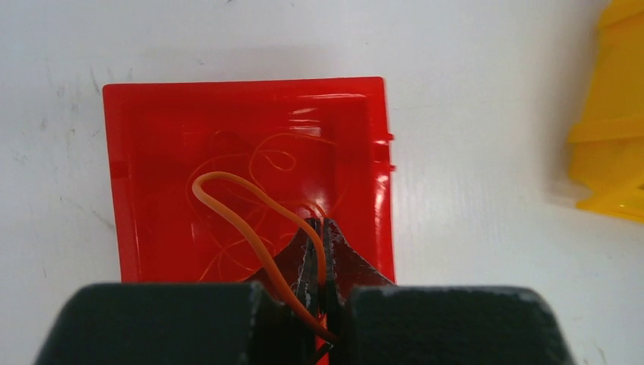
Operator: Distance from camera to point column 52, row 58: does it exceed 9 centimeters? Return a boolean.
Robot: true
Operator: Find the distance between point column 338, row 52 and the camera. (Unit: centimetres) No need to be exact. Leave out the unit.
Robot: 23
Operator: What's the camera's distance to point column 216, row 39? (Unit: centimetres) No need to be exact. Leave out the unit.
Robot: 22
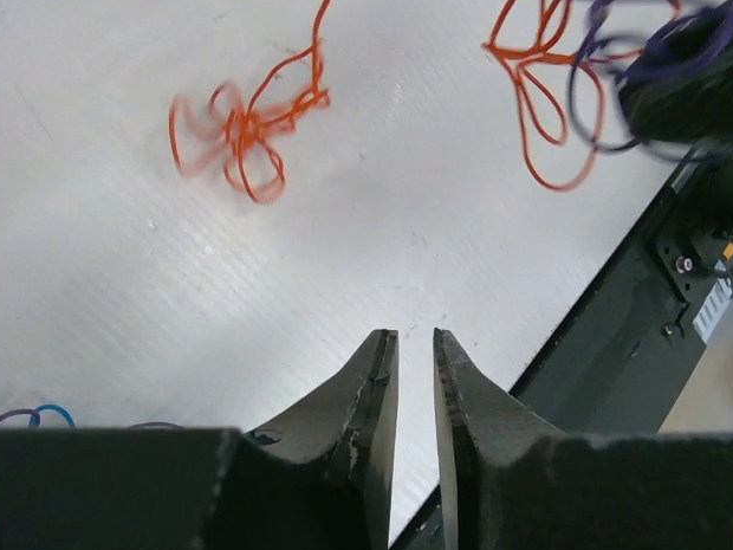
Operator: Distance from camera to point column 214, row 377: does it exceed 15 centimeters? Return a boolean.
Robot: true
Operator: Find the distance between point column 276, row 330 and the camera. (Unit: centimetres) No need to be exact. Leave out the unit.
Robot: 27
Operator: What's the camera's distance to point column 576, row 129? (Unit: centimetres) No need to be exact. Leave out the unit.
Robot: 36
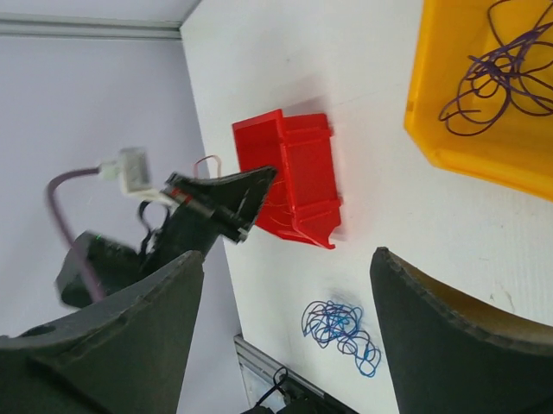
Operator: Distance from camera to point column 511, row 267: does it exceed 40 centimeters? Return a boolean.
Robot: false
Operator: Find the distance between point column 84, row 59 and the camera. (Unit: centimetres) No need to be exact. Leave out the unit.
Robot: 73
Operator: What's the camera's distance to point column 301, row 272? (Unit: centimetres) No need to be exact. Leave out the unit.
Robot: 60
